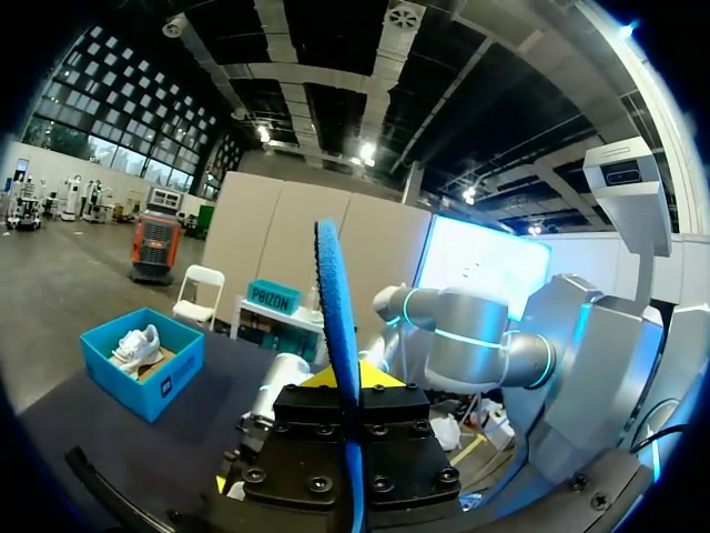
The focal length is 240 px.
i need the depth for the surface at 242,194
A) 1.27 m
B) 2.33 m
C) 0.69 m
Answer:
B
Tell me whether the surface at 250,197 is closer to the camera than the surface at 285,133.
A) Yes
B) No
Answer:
A
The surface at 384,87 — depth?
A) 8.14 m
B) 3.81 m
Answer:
B
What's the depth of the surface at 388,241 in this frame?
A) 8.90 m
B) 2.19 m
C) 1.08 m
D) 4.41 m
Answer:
B
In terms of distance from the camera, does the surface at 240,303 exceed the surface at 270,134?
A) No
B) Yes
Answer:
A
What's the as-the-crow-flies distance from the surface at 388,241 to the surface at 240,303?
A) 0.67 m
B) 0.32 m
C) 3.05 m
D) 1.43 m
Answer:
D
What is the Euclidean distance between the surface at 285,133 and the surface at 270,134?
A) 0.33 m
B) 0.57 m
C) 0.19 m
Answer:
B
